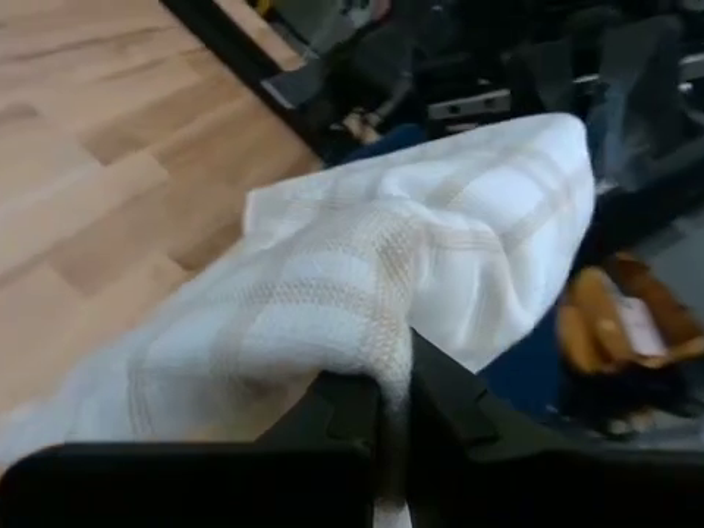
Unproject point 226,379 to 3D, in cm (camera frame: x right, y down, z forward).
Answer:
(-2.6, 2.3, 9.5)

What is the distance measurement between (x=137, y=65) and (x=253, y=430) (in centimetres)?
59.2

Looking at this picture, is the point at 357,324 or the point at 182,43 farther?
the point at 182,43

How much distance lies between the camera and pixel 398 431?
8.3cm

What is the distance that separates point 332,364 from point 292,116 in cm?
66.5

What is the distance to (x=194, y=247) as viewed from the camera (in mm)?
463

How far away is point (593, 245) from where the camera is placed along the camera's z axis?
61.0 centimetres

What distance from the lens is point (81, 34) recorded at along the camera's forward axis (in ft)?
1.737

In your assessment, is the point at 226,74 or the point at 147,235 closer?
the point at 147,235

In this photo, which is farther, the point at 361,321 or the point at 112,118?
the point at 112,118

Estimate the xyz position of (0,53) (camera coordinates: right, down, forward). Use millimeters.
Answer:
(-342, -205, 439)

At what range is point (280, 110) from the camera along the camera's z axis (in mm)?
705

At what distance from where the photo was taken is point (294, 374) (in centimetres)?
8.7

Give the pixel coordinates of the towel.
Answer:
(411, 272)

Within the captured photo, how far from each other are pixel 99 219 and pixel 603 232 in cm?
56.8

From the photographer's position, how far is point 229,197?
21.18 inches

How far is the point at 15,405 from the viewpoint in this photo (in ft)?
0.953

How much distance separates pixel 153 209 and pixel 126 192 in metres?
0.028
